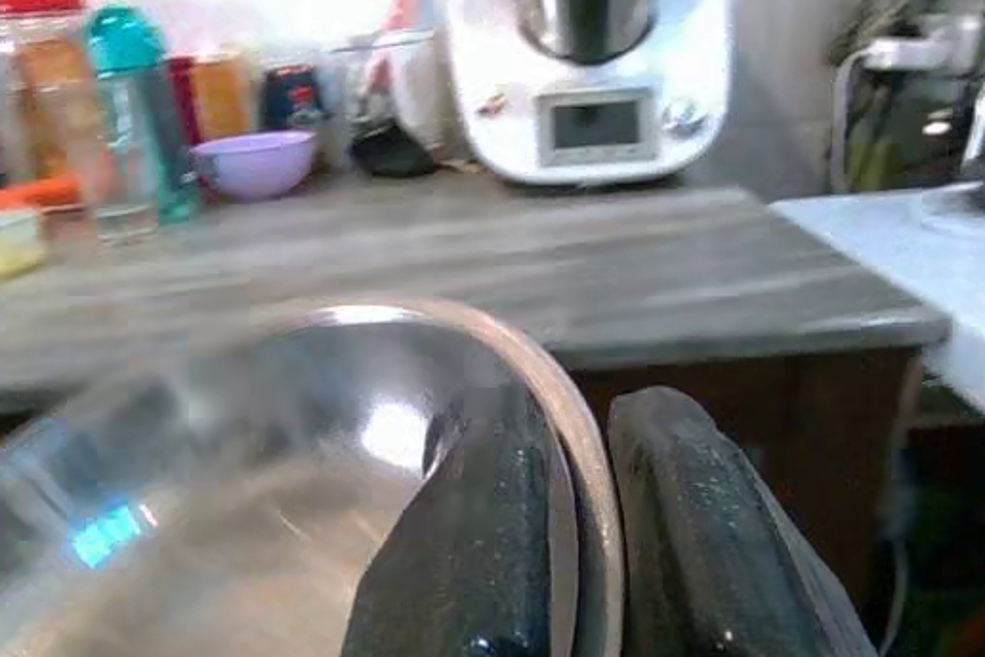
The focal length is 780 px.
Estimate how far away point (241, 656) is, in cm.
15.5
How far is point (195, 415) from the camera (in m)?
0.18
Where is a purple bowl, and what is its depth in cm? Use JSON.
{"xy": [258, 167], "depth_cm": 86.7}
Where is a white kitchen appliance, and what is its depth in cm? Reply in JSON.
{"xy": [590, 35], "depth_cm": 79.0}
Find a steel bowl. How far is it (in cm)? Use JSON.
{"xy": [119, 598], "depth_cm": 17.4}
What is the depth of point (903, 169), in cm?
84.9
